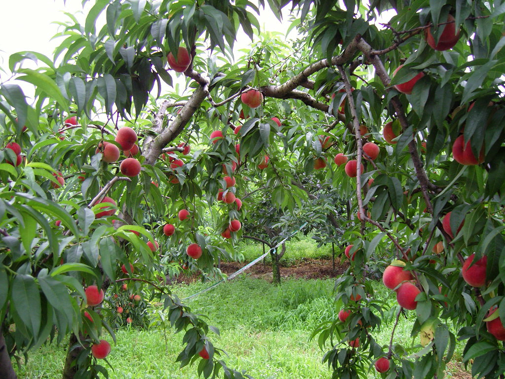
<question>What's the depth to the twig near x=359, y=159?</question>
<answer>137.4 cm.</answer>
